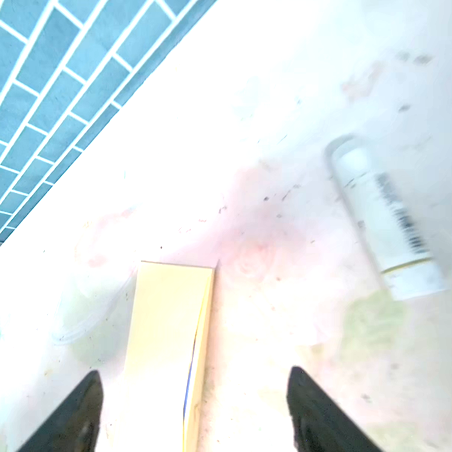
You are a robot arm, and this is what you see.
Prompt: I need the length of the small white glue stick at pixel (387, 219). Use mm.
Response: 118 millimetres

